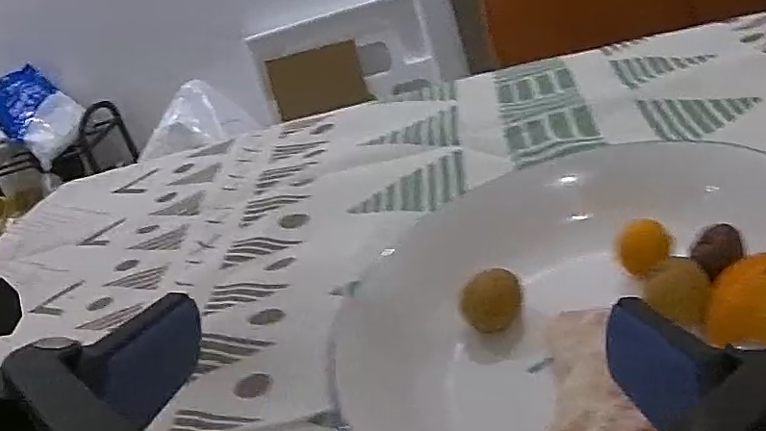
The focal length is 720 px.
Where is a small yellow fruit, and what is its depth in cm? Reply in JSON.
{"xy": [494, 297], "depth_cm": 28.3}
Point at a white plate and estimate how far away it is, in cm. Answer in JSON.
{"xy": [440, 406], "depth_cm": 25.6}
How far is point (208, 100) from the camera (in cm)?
174.2
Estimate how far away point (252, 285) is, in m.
0.381
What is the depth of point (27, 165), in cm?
195.9
